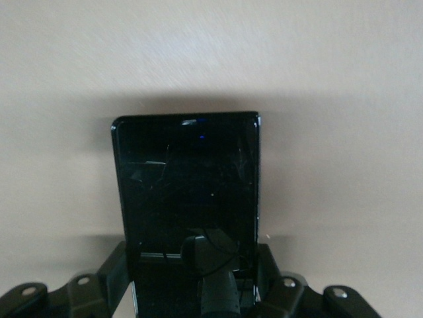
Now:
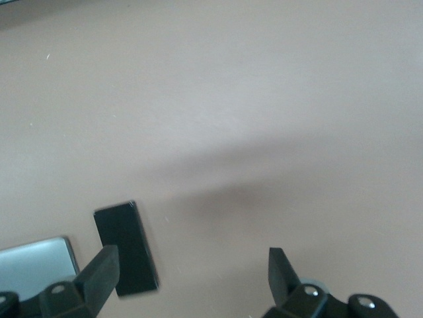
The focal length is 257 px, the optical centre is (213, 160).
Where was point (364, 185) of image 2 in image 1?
out of view
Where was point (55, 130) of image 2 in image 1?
out of view
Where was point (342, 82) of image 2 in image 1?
out of view
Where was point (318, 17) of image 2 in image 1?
out of view
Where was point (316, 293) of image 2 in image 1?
on the gripper
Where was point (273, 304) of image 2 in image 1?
on the gripper
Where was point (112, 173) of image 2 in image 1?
out of view
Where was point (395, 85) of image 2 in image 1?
out of view
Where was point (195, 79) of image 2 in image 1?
out of view
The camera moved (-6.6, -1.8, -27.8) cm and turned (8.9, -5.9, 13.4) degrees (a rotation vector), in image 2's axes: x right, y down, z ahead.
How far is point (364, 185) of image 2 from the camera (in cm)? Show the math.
Match in image 1: out of view, so can't triangulate
Depth ≈ 40.9 cm
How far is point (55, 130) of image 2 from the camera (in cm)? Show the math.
Match in image 1: out of view, so can't triangulate
Depth ≈ 41.7 cm
